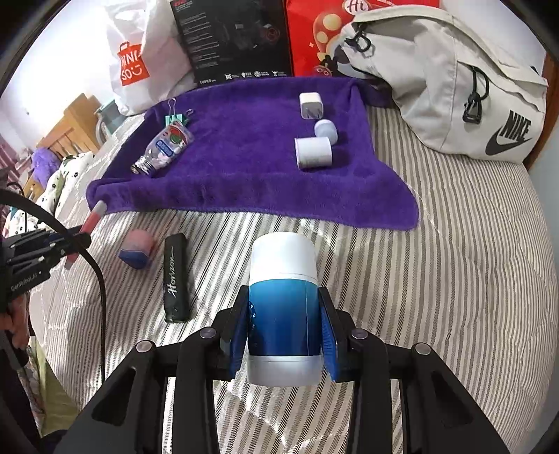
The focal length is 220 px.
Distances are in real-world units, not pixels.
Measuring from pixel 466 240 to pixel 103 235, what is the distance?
1.354 feet

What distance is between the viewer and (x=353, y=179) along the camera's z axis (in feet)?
0.477

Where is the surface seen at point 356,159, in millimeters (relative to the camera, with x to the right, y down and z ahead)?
(68, -72, 183)

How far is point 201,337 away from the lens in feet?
0.229

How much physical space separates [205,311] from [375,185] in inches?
6.29

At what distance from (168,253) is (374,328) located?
17.8 cm

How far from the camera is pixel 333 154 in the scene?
205mm

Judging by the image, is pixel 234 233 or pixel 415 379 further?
pixel 234 233

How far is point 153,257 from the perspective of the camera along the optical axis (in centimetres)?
18.2

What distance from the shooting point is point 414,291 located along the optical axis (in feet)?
0.458

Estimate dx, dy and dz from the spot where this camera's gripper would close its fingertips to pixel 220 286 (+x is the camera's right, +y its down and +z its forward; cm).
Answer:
(-5.1, 0.2, 3.2)

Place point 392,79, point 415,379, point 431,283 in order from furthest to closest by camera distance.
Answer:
point 392,79 → point 431,283 → point 415,379

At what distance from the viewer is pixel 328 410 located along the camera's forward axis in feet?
0.359

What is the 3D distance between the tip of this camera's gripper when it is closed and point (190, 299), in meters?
0.084

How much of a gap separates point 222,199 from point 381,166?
133mm

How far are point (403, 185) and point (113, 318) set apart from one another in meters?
0.299

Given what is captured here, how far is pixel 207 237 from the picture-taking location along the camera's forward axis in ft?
0.603

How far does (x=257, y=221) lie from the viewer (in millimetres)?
185

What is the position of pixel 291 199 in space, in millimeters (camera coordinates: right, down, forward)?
(6, -30, 165)

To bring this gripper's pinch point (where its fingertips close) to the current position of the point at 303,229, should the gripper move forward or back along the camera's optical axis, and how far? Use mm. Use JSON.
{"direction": "forward", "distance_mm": 47}

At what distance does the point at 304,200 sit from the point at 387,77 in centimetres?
17.8

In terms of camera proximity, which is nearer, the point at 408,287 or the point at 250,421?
the point at 250,421

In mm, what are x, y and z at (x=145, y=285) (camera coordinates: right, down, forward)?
(-132, 46, 170)

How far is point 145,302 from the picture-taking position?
6.35 inches

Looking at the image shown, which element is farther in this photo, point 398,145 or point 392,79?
point 398,145

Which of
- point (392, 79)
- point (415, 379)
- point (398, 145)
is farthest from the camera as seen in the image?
point (398, 145)

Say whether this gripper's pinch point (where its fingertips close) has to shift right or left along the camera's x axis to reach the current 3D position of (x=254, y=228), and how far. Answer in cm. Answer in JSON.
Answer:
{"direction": "left", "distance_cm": 2.6}
